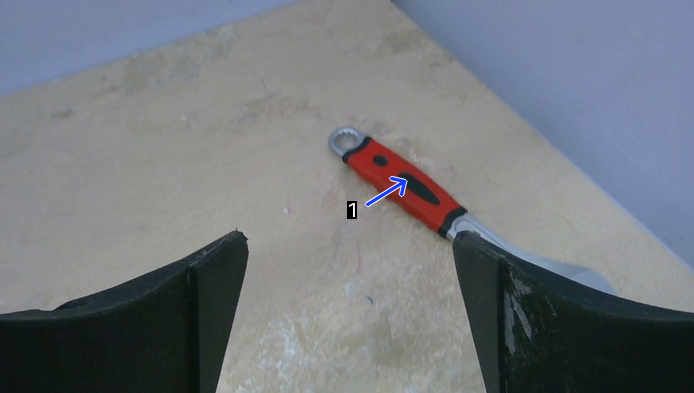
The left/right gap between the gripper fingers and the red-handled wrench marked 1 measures 4.2 cm to the right.
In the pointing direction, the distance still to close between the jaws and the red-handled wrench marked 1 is 10.6 cm.
